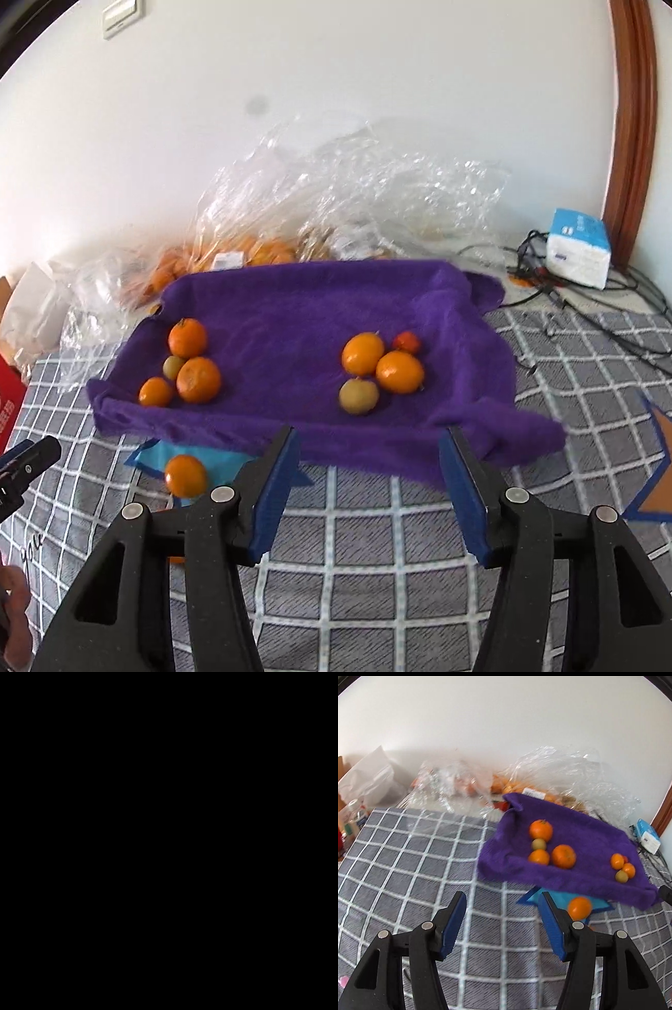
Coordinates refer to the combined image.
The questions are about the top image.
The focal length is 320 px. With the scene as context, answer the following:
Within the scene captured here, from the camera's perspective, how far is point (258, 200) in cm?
41.2

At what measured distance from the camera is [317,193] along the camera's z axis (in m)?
0.405

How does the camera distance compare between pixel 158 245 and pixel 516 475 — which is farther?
pixel 158 245

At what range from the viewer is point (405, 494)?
18.2 centimetres

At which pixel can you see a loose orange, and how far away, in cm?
(186, 474), 19.1 cm

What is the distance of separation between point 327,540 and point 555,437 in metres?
0.156

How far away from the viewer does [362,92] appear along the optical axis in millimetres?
344

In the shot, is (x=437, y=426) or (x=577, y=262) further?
(x=577, y=262)

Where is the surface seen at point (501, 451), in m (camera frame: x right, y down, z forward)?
(0.099, 0.069, 0.164)

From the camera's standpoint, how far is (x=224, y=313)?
0.357 metres

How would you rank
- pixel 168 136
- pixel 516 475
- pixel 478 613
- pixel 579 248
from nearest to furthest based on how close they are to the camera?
pixel 478 613 < pixel 516 475 < pixel 579 248 < pixel 168 136

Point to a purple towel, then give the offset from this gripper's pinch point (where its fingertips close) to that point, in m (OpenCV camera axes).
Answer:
(302, 310), offset (-0.051, -0.070, 0.210)

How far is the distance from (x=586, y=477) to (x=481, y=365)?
0.117 m

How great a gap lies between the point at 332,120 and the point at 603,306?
43.1 centimetres

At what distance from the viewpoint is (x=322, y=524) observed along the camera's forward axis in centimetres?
17.7

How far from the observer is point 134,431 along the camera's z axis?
0.797ft

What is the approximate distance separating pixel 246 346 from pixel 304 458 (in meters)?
0.141

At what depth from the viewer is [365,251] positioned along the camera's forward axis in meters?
0.362

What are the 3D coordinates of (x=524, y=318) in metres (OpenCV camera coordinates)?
(0.187, -0.019, 0.277)
